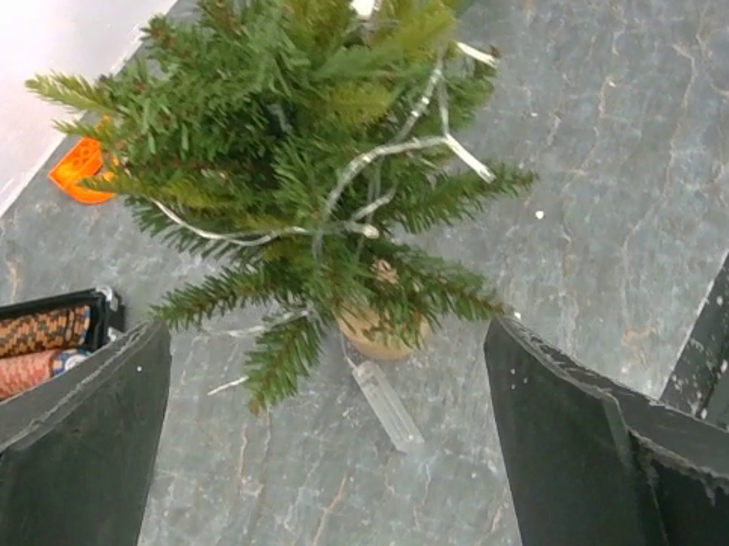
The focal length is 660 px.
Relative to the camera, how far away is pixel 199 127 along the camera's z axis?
0.282m

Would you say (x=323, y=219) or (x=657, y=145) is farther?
(x=657, y=145)

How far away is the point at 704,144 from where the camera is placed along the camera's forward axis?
590mm

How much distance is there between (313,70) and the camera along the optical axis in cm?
28.7

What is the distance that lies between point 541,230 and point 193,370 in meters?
0.345

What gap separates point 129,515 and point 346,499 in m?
0.443

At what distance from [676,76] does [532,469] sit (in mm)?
613

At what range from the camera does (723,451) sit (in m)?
0.079

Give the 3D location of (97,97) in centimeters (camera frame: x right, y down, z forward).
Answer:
(-12.0, -7.9, 28.4)

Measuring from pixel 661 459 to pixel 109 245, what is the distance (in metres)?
0.696

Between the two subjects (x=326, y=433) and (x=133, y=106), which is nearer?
(x=133, y=106)

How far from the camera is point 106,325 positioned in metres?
0.618

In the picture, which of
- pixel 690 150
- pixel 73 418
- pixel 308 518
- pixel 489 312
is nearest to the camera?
pixel 73 418

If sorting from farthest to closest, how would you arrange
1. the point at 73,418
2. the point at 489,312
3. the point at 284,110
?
the point at 489,312 → the point at 284,110 → the point at 73,418

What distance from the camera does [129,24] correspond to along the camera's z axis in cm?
80.2

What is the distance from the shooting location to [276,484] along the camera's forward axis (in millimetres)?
554

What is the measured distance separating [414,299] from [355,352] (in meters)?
0.249

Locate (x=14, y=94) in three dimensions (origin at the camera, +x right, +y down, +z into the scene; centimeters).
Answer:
(-39.6, -20.2, 71.2)

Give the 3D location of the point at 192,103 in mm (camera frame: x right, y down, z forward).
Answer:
(-74, -73, 276)

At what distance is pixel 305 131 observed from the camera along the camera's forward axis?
28.6cm

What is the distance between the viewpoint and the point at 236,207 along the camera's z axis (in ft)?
0.959

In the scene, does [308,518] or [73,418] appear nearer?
[73,418]

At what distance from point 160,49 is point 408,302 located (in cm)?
17.3
